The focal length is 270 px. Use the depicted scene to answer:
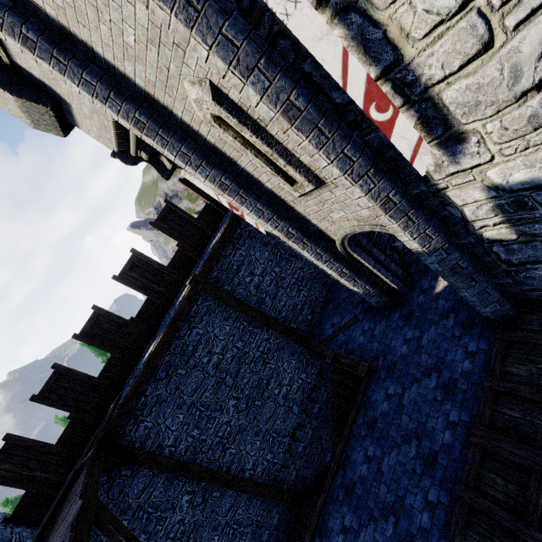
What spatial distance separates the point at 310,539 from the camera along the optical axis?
644cm

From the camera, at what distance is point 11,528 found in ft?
22.2

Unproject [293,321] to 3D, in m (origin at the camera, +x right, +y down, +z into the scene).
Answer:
(0.86, 1.93, 10.36)

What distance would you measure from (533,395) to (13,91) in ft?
37.7

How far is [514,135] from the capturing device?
9.75 ft

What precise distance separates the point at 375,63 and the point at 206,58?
1926 mm

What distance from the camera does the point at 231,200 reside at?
629cm

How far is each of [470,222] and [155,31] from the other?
218 inches

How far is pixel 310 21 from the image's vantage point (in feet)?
8.68

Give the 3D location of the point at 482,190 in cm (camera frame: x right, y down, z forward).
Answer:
(293, -112, 376)

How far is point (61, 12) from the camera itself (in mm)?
4281

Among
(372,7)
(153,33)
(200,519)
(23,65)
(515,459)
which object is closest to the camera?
(372,7)

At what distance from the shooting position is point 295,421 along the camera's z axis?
10.2m

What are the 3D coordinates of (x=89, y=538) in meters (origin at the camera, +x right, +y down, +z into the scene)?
(-3.19, 4.69, 4.76)

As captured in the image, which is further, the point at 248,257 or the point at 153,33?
the point at 248,257

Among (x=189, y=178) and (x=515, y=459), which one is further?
(x=189, y=178)

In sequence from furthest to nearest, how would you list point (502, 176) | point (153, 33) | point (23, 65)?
1. point (23, 65)
2. point (153, 33)
3. point (502, 176)

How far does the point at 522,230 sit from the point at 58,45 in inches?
321

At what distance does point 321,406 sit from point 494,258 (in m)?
8.38

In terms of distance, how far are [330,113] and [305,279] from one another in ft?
24.8

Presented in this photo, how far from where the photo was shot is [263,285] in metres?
9.86

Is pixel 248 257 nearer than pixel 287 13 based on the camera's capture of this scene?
No

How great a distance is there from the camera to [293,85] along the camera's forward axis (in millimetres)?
3285
